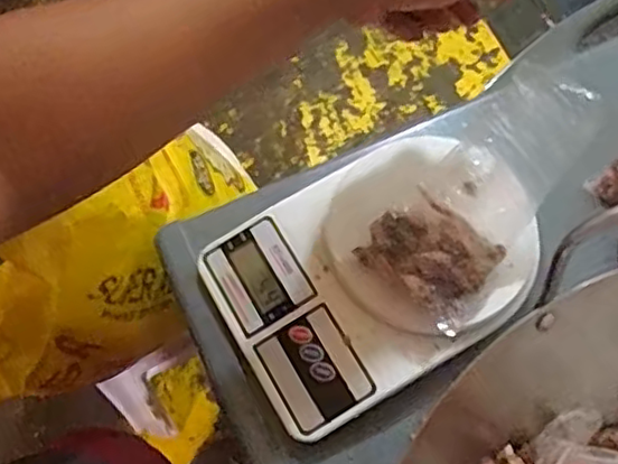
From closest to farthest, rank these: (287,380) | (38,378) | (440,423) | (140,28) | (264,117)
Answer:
(140,28) → (440,423) → (287,380) → (38,378) → (264,117)

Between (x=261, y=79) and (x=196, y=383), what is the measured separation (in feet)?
2.057

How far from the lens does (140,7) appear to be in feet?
1.007

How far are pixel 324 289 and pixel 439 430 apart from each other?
0.125 m

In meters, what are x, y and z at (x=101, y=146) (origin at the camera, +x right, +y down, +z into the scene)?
(-0.091, -0.037, 0.311)

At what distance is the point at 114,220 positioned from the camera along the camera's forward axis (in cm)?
45.4

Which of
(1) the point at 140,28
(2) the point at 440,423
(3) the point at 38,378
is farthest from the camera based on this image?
(3) the point at 38,378

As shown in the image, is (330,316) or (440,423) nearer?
(440,423)

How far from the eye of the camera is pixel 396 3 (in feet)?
1.192

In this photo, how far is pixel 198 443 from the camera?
126.1 centimetres

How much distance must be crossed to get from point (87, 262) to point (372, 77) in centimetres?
117.1

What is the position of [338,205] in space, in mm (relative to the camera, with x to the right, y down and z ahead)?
(20, -18, 493)

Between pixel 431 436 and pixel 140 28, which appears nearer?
pixel 140 28

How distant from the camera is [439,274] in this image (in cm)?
43.7

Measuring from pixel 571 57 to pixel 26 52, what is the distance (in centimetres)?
45.1

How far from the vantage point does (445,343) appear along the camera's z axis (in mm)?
462

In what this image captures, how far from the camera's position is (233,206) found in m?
0.532

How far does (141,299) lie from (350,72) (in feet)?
3.537

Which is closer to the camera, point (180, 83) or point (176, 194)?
point (180, 83)

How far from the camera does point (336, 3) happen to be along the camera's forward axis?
34.8cm

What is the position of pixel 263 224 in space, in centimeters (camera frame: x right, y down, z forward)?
(-3.2, -0.5, 50.0)

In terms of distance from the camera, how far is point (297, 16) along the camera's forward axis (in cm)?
34.4

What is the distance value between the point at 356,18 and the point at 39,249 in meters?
0.197
